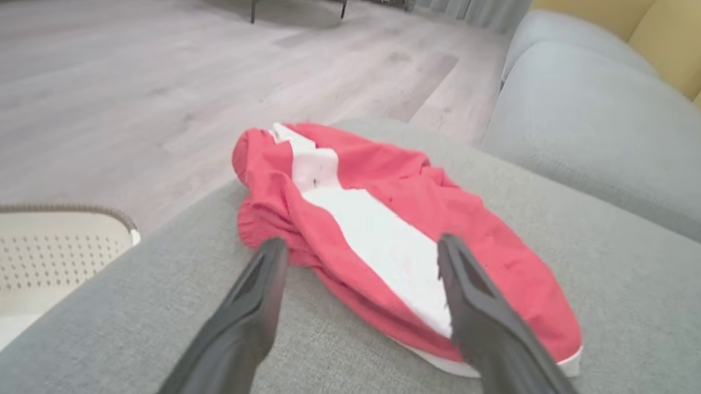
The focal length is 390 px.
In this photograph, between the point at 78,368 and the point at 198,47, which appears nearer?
the point at 78,368

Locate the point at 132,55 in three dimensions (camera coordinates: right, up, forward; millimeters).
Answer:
(-727, 473, 1304)

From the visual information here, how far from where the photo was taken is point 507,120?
0.83 m

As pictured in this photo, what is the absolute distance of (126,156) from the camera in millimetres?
877

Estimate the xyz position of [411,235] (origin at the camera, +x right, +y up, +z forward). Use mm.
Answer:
(37, -23, 228)

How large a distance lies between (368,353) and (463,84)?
189.1cm

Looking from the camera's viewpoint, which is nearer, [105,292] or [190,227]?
[105,292]

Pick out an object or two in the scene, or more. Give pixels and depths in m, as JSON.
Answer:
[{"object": "garment", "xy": [399, 237], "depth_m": 0.229}]

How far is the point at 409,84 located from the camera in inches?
67.14

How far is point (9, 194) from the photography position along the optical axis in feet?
2.35

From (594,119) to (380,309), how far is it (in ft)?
2.23

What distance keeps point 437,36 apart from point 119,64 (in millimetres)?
2032

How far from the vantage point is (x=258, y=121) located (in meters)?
1.14

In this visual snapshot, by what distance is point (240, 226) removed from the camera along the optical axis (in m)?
0.24

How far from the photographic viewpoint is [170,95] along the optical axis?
1.14 m

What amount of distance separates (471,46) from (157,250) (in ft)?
9.15

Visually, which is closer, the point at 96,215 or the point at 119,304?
the point at 119,304

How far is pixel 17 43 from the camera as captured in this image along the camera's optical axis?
3.906ft
